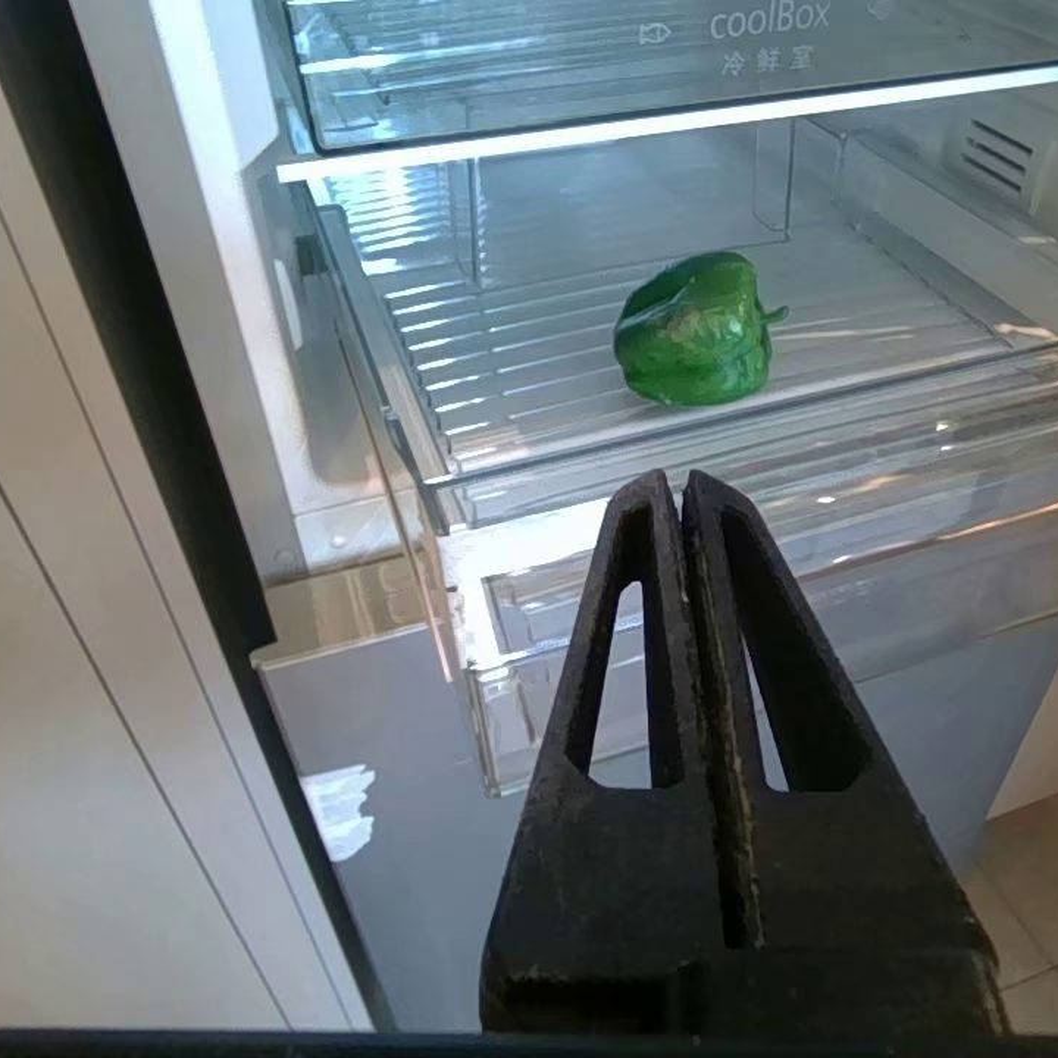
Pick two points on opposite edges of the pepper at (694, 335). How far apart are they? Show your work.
True size ≈ 8.2 cm
Edges: (621, 365), (763, 308)
Size in pixels = √((763 - 621)² + (365 - 308)²) = 153 px
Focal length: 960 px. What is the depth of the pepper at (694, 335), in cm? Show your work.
Depth = focal length × true size / size in pixels = 960 × 8.2 / 153 = 51.5 cm
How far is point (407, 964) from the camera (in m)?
0.734
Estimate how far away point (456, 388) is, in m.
0.564
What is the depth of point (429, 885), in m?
0.672
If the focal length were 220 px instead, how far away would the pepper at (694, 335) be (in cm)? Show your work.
Depth = focal length × true size / size in pixels = 220 × 8.2 / 153 = 11.8 cm
